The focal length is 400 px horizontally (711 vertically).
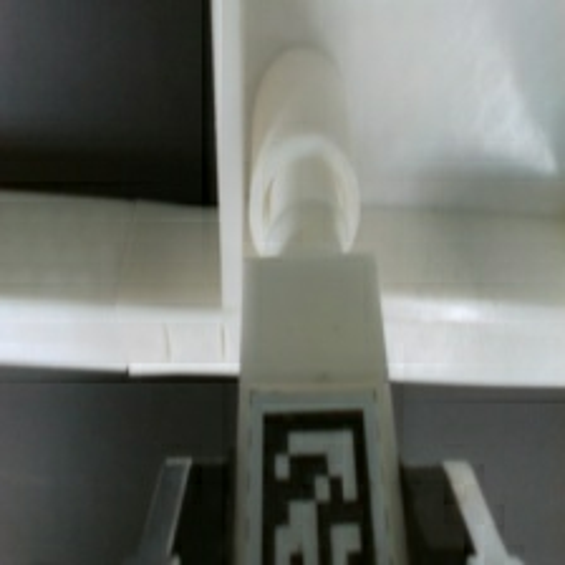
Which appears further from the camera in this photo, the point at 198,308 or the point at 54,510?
the point at 54,510

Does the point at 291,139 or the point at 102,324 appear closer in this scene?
the point at 291,139

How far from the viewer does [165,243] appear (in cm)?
14.9

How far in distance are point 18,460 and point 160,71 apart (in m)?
0.186

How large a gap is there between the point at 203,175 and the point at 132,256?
0.030 meters

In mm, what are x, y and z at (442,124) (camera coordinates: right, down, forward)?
(54, -30, 138)

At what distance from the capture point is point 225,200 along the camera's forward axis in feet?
0.388

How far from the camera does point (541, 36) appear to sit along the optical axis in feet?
0.409

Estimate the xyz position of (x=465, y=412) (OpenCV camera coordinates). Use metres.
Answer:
(0.099, 0.042, 0.221)

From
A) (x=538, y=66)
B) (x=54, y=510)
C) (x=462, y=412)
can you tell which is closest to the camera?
(x=538, y=66)

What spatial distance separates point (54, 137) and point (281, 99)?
8.4 centimetres

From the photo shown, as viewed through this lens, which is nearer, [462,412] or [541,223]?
[541,223]

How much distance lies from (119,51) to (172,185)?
0.033 m

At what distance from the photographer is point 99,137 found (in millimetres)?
143

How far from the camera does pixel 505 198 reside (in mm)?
152

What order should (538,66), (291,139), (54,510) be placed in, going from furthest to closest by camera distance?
(54,510) > (538,66) > (291,139)

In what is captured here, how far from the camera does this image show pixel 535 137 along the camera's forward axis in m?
0.141

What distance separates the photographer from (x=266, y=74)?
0.421 feet

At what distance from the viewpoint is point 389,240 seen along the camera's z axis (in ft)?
0.477

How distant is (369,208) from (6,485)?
246 millimetres

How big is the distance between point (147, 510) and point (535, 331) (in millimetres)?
233

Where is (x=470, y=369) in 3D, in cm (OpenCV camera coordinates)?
(7.0, 2.0, 15.3)

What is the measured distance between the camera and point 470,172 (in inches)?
5.76
